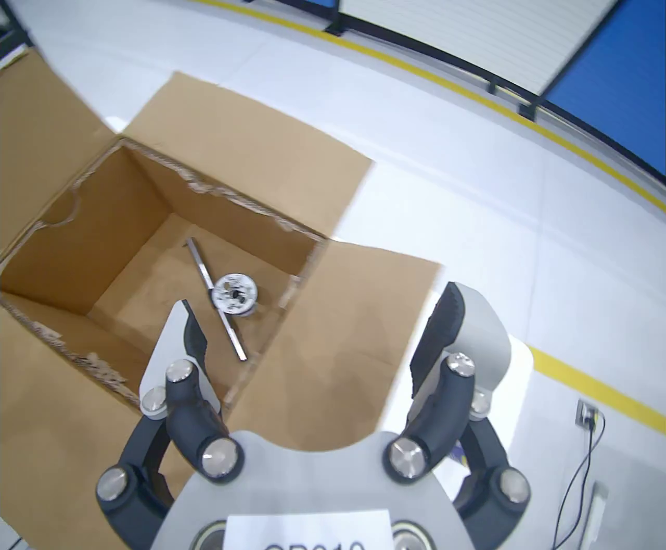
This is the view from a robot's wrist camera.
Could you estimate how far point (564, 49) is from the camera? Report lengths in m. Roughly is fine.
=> 1.2 metres
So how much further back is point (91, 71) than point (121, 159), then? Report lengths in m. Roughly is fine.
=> 1.1 metres
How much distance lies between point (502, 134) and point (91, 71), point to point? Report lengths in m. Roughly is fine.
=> 2.6 metres
